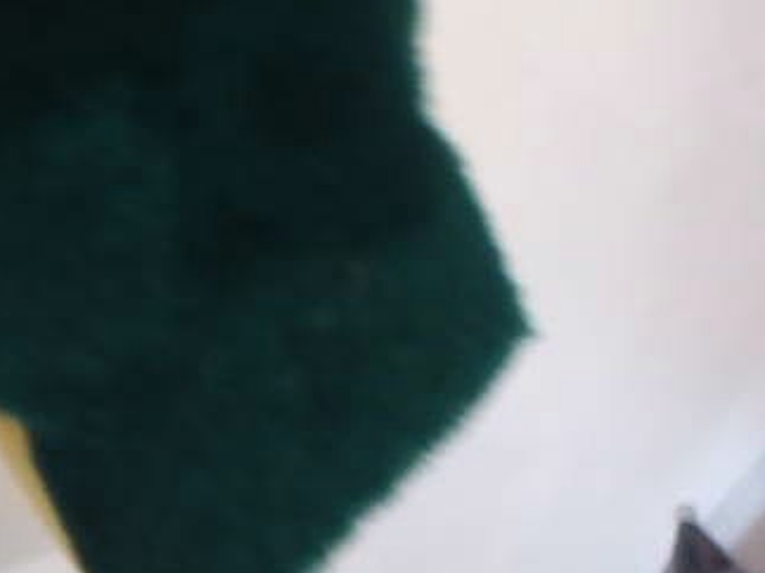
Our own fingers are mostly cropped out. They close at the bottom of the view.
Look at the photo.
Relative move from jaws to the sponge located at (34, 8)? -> Left: 1.9 centimeters; up: 4.3 centimeters; forward: 2.2 centimeters
